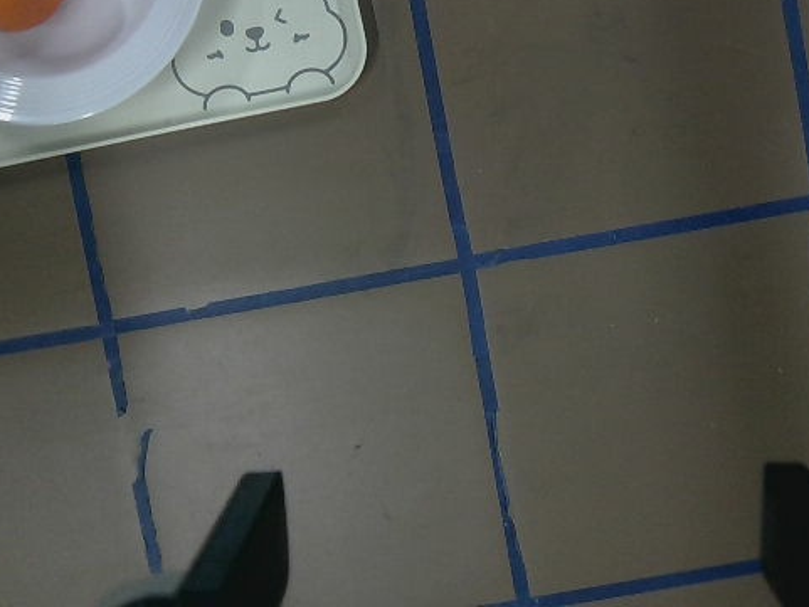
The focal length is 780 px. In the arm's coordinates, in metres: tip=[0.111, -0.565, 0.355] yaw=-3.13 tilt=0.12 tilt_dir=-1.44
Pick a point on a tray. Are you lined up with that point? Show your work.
Tray: at (276, 39)
Spot straight below the gripper: (489, 292)
Gap right in the picture: about -0.135 m
Gap up in the picture: about 0.170 m
Picture right, in the arm's axes = (cos(yaw), sin(yaw)) = (cos(-3.13), sin(-3.13)) = (-1.000, -0.012)
Picture up, in the arm's axes = (-sin(yaw), cos(yaw)) = (0.012, -1.000)
Move = gap right * picture right + gap up * picture up = -0.135 * (-1.000, -0.012) + 0.170 * (0.012, -1.000) = (0.137, -0.168) m
New position = tip + move = (0.111, -0.565) + (0.137, -0.168) = (0.248, -0.733) m
Length of the move = sqrt(0.137^2 + (-0.168)^2) = 0.217 m
Lined up (within 0.02 m)? 0.217 >= 0.02, so no
